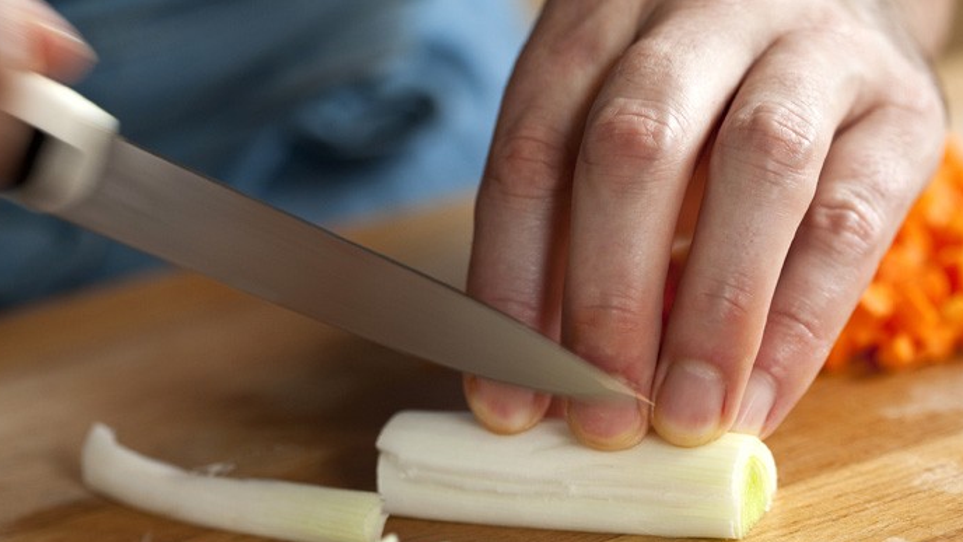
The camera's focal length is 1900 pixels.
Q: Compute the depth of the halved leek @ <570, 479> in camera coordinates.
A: Around 35.4 centimetres.
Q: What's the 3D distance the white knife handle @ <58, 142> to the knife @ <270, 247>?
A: They're about 4.4 centimetres apart.
